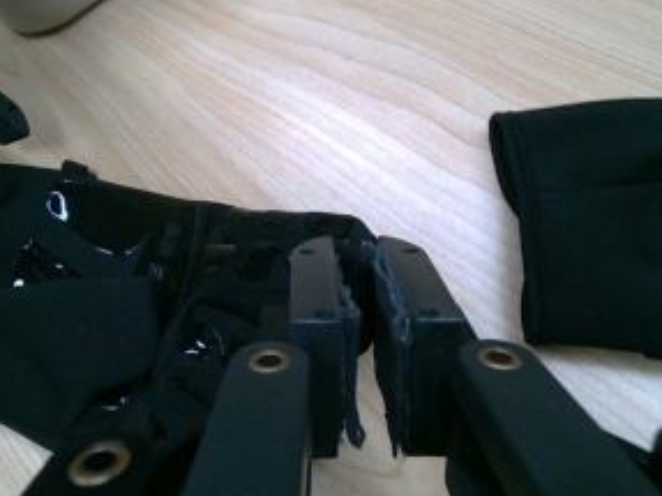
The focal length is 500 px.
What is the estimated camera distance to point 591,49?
0.215 metres

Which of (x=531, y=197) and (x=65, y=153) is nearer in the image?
(x=531, y=197)

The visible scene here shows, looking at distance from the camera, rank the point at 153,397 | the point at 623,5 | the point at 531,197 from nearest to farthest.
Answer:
the point at 153,397
the point at 531,197
the point at 623,5

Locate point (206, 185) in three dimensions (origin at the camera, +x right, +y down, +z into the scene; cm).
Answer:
(-5.2, -2.6, 20.7)

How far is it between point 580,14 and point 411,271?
19.6cm

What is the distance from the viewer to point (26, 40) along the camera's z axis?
0.865 ft

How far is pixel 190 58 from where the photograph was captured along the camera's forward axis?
24.2 centimetres

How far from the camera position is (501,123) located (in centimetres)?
19.0

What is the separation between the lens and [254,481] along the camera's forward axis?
50 millimetres

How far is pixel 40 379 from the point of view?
6.60 inches

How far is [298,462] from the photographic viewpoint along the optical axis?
52 mm

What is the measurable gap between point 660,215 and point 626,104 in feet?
0.152

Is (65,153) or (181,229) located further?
(65,153)

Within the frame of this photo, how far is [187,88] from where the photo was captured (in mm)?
233

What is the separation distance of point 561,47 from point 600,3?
0.033 m

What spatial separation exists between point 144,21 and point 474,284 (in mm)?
215

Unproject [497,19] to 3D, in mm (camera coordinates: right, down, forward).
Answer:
(75, -104, 229)

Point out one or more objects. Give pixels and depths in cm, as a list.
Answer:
- glove [35, 314]: 17.4 cm
